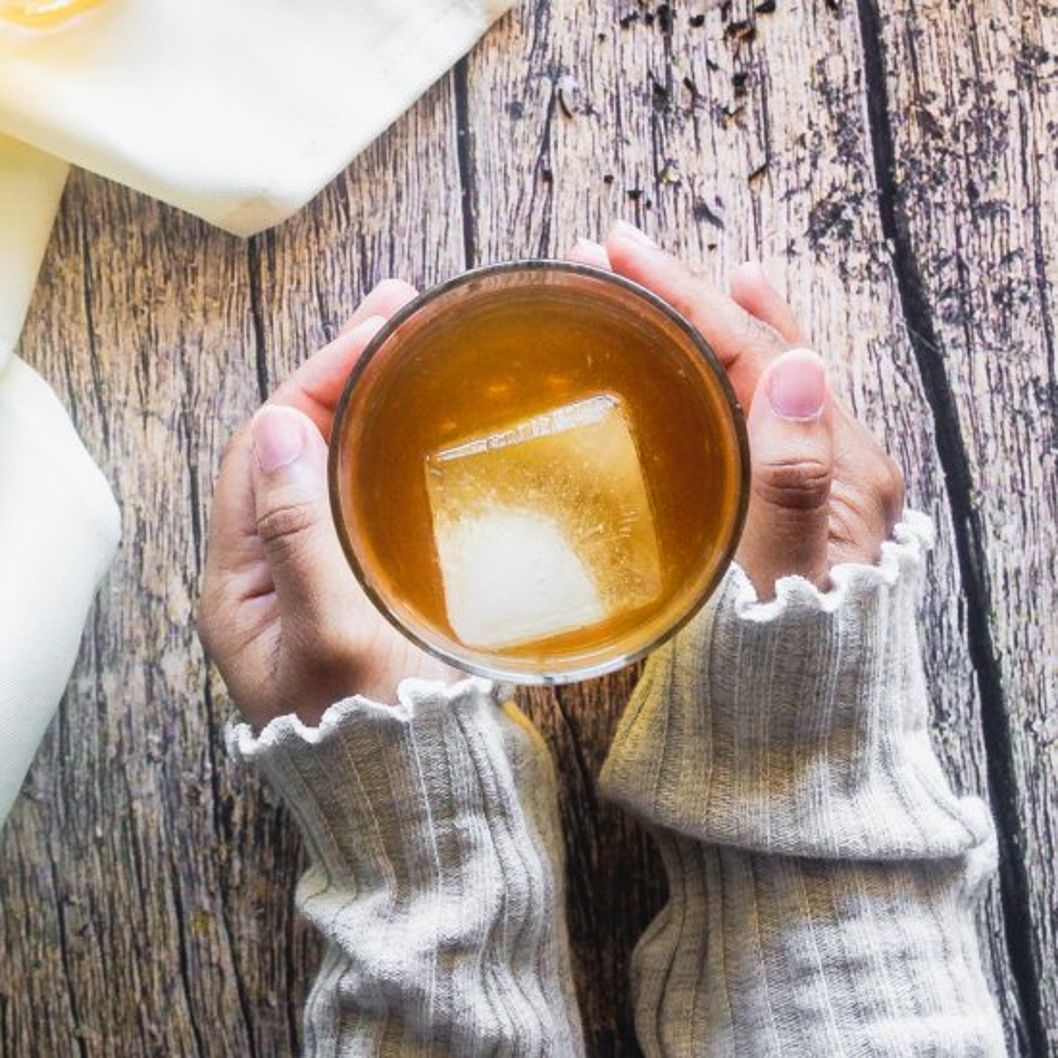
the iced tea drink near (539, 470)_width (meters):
0.087
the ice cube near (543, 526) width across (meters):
0.055
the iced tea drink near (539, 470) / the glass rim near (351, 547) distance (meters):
0.042
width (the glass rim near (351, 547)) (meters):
0.086
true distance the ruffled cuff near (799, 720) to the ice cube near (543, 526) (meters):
0.075
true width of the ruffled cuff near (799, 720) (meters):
0.072
